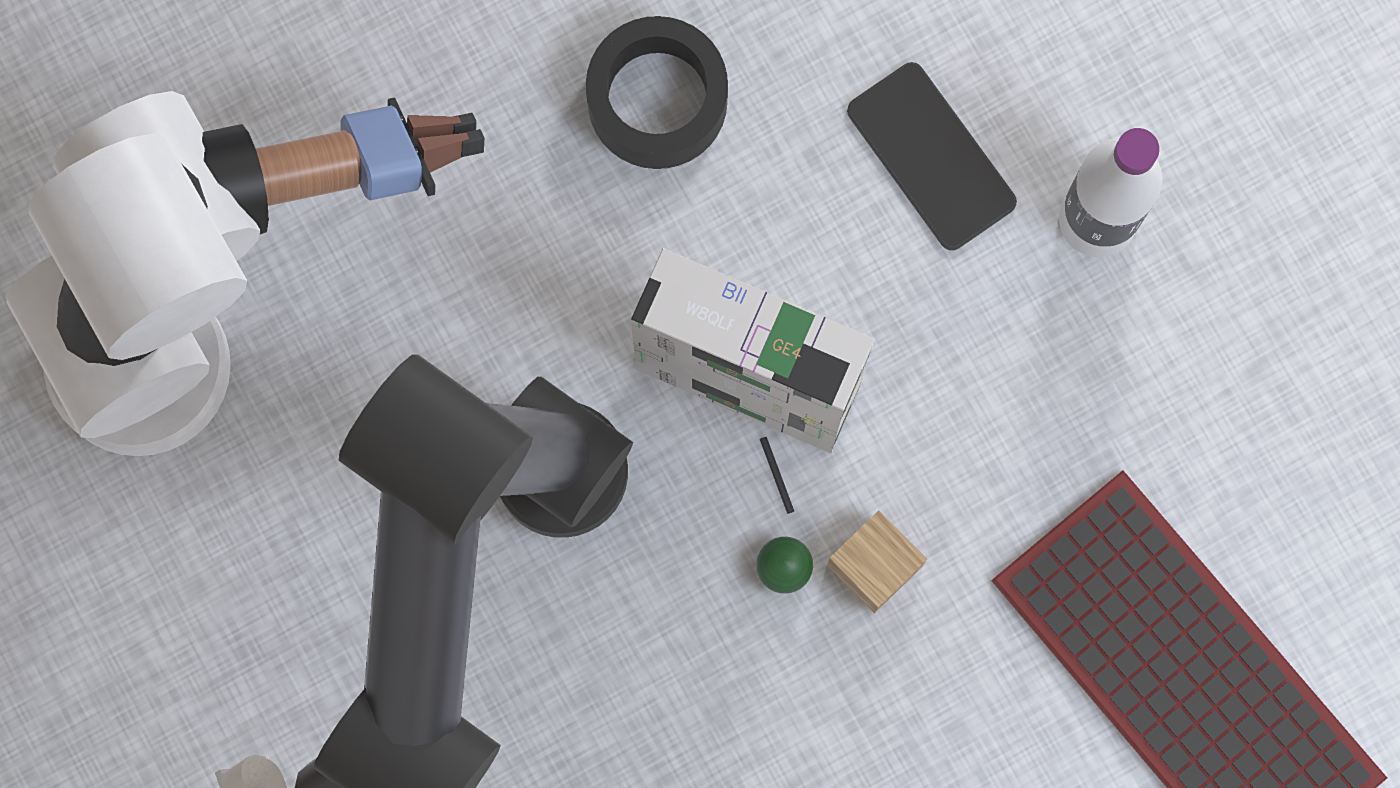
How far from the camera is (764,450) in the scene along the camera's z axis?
250.6cm

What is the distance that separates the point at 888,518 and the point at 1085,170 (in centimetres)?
30.9

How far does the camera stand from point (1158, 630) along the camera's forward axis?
2.471m

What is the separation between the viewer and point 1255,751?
8.065 feet

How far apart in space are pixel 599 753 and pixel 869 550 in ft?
0.833

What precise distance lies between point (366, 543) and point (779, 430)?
12.75 inches

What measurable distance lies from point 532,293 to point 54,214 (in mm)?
462

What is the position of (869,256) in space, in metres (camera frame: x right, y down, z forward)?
(0.130, -0.105, 2.534)

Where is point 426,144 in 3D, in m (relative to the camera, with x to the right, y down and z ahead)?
(-0.197, -0.180, 2.383)

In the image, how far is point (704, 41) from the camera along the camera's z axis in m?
2.511

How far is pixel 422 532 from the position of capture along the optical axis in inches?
74.76

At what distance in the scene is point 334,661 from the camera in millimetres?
2483

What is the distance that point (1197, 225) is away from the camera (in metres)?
2.538

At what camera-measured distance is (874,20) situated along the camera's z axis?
2564 mm
